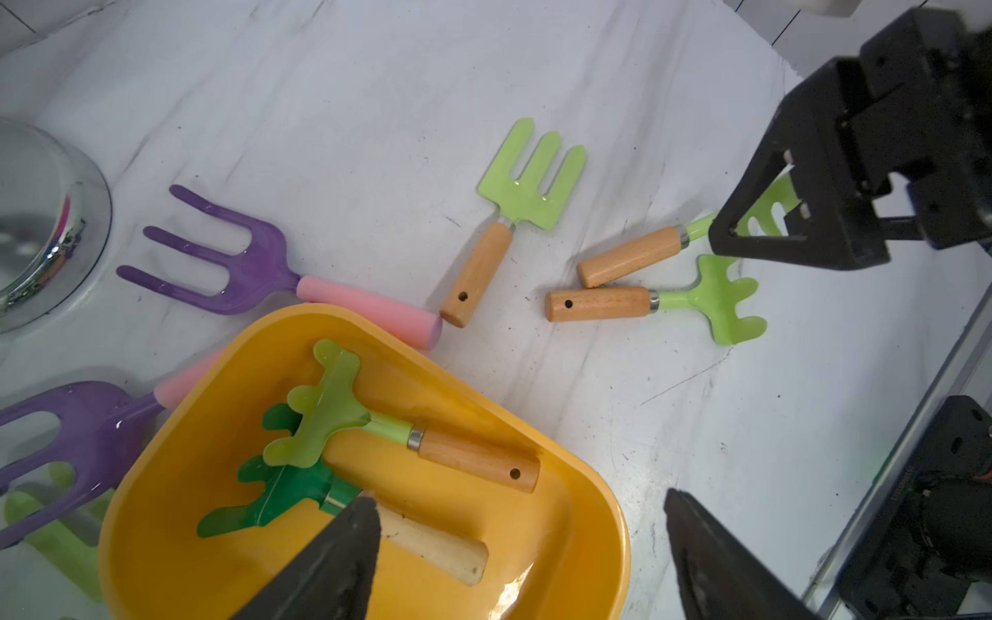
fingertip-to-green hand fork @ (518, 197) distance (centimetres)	23.1
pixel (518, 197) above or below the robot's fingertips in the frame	above
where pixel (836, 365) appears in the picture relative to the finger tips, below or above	above
